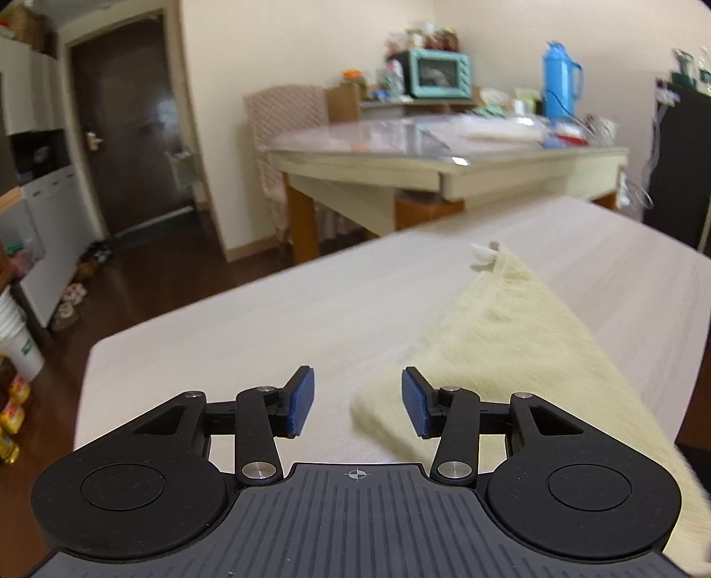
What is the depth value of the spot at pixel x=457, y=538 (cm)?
~4.2 cm

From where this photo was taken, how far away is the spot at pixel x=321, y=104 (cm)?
~160.0 cm

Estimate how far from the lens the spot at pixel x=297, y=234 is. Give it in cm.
~111.1 cm

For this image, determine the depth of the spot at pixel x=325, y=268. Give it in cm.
~37.8 cm

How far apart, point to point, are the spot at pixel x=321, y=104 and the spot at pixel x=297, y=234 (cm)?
~96.3 cm

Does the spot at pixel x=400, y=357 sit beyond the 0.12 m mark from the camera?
yes

